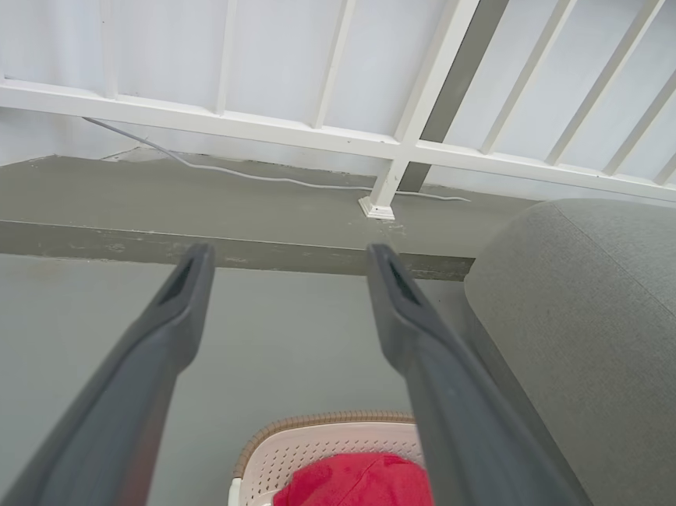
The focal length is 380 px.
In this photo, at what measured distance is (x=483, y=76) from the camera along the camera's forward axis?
38.19 inches

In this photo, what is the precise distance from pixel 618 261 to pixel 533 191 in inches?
31.68

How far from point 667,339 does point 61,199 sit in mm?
909

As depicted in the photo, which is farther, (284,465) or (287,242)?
(287,242)

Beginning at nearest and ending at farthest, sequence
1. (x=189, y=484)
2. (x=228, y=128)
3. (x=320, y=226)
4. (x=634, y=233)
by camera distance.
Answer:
(x=189, y=484)
(x=634, y=233)
(x=228, y=128)
(x=320, y=226)

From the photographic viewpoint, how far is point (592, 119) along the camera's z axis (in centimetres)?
98.6

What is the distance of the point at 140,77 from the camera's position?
80.2 cm

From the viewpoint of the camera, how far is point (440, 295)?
2.864 feet

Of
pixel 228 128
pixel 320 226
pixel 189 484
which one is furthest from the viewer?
pixel 320 226

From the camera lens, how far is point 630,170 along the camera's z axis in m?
1.091

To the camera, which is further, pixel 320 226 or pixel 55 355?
pixel 320 226

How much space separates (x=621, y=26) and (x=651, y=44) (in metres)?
0.074

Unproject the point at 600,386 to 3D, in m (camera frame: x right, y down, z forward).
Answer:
(0.306, 0.157, 0.497)

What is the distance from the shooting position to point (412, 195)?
1.063m

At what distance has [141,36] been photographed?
75.0 centimetres

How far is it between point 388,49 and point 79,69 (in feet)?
2.298

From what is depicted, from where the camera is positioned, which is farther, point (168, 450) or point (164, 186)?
point (164, 186)

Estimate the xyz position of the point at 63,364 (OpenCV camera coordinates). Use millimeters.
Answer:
(-392, 163, 498)

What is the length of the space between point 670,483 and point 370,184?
0.791m

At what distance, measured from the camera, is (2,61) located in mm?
554

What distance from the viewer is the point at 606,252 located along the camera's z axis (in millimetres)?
537

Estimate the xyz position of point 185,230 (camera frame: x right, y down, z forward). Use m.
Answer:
(-0.285, -0.043, 0.683)

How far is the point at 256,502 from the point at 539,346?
42.5cm
